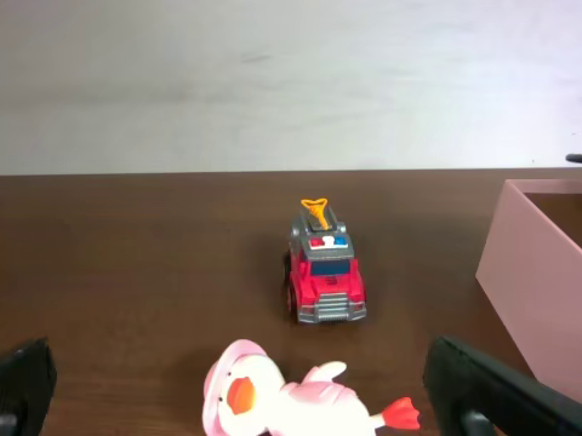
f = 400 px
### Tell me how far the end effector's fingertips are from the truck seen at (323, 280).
241 millimetres

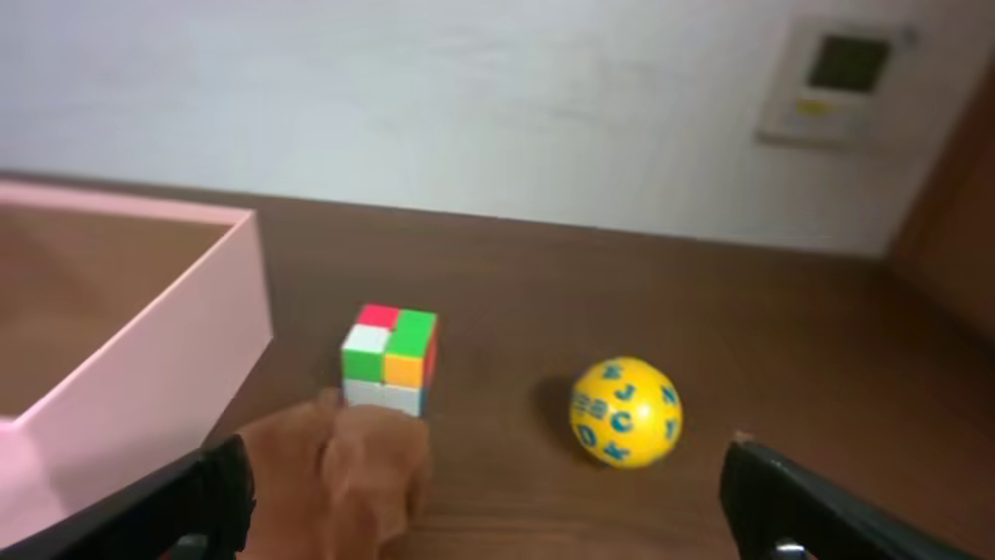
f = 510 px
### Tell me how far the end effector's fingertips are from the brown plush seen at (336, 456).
139 millimetres

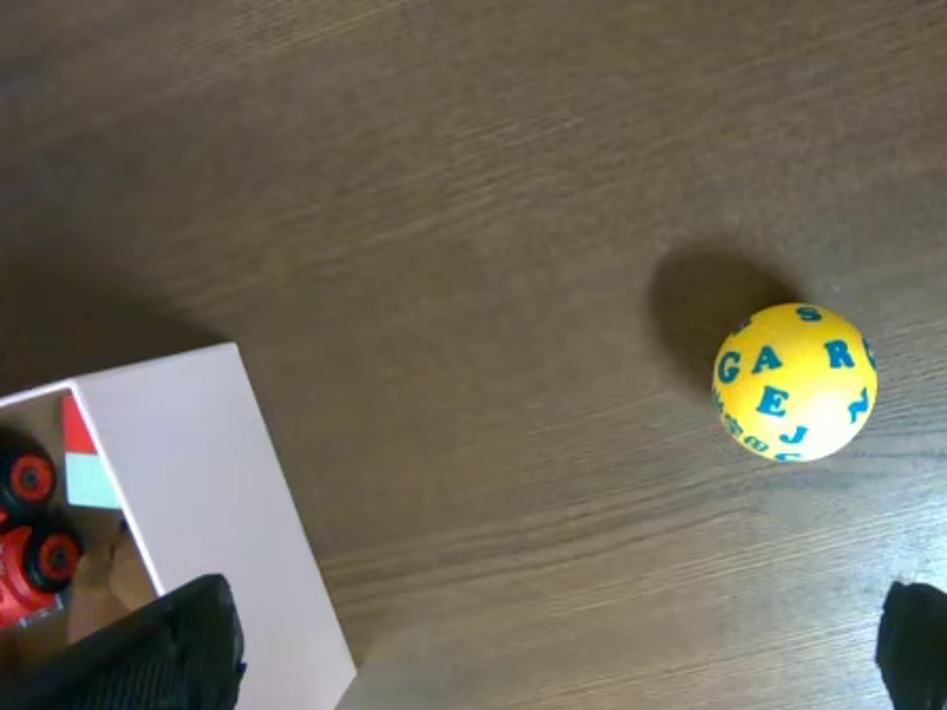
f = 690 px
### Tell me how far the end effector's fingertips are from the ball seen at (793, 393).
189 millimetres

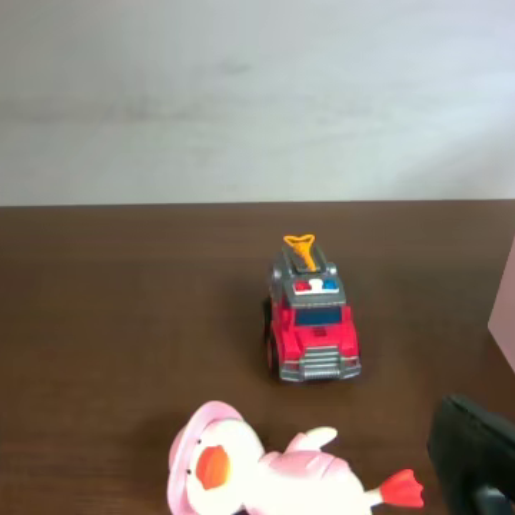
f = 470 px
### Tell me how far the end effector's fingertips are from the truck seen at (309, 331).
241 millimetres

